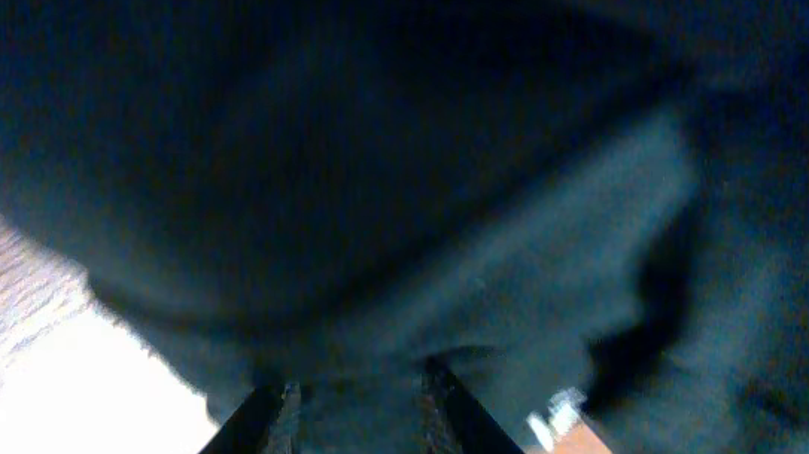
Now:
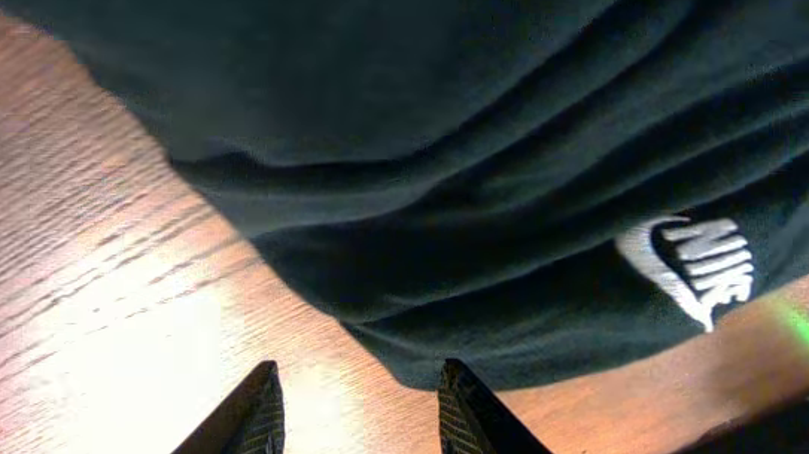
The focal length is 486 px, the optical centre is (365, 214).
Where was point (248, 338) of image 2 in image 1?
hidden
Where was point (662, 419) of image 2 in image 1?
out of view
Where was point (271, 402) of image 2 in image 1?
on the gripper
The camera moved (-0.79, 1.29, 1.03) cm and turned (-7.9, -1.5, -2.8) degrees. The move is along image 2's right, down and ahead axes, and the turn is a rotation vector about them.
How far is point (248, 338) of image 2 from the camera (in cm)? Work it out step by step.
In image 1: hidden, so can't triangulate
Estimated depth ≈ 16.1 cm
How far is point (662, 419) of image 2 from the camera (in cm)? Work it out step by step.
In image 1: out of view, so can't triangulate
Estimated depth ≈ 28.3 cm
